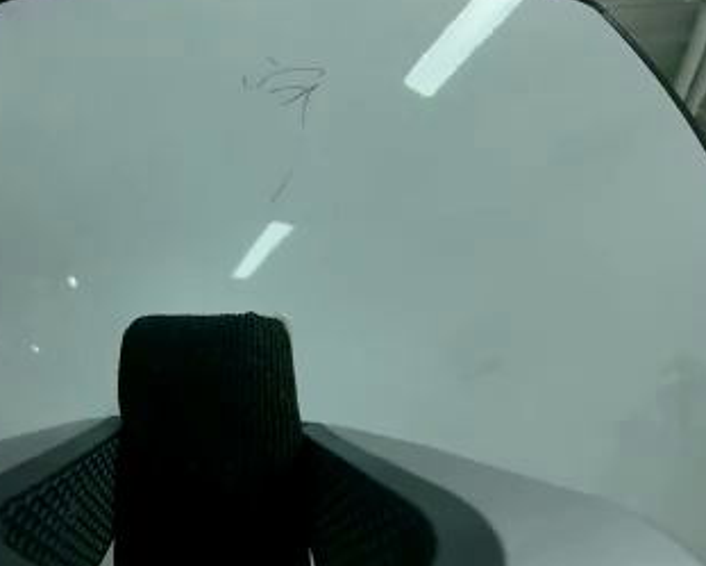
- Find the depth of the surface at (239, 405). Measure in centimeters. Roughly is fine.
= 9
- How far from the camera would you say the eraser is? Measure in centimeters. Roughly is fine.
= 9
